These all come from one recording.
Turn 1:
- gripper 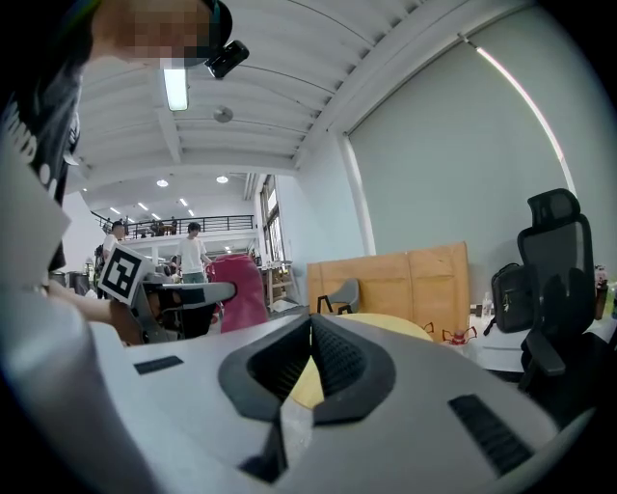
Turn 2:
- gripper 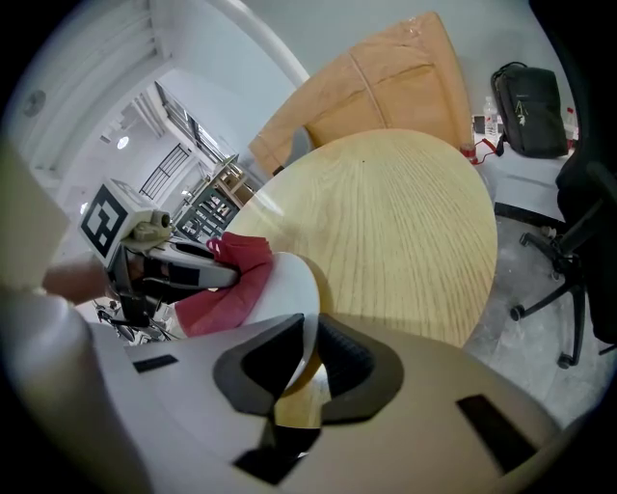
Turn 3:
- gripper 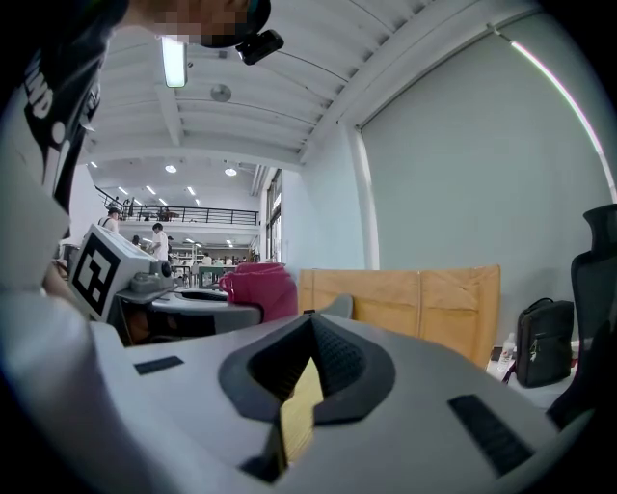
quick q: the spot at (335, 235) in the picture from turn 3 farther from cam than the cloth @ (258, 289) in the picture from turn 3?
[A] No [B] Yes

B

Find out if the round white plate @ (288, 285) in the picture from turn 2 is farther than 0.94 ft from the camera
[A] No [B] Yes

A

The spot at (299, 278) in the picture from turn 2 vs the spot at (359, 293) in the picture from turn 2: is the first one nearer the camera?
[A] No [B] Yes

A

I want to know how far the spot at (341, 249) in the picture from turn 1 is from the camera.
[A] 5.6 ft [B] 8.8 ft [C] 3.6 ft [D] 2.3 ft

A

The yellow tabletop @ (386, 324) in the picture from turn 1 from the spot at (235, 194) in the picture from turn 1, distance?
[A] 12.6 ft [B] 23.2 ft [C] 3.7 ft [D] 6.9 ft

B

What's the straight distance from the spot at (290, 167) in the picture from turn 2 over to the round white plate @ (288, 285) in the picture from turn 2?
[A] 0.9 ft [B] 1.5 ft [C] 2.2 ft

B

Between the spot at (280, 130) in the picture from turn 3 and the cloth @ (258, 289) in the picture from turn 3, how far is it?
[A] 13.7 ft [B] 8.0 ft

B

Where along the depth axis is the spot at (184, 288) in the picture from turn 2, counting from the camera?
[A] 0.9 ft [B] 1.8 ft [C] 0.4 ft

C

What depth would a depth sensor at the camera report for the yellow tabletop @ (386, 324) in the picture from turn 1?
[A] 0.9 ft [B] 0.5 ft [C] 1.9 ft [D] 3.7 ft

C

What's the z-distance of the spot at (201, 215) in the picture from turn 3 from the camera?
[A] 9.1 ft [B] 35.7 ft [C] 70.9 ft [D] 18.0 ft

D

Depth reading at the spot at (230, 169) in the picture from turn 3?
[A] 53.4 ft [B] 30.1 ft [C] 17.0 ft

C

